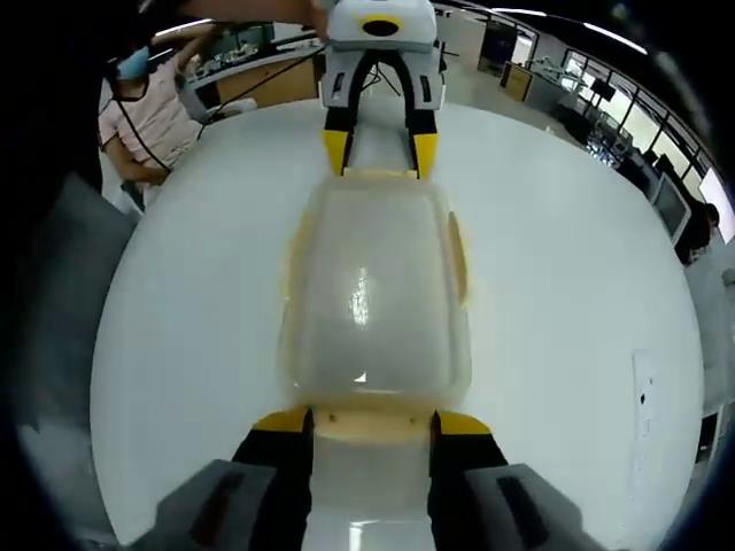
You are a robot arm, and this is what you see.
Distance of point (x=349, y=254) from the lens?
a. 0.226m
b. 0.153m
b
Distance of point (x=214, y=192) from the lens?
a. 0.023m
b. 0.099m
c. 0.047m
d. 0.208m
d
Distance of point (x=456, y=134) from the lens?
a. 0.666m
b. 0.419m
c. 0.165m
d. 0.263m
d
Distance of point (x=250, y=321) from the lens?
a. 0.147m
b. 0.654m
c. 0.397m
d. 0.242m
a
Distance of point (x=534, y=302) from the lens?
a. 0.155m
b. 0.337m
a
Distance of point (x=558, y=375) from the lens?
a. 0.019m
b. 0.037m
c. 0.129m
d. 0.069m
c
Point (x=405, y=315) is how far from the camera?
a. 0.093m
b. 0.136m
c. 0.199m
b
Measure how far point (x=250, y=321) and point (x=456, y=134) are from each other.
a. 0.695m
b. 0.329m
b
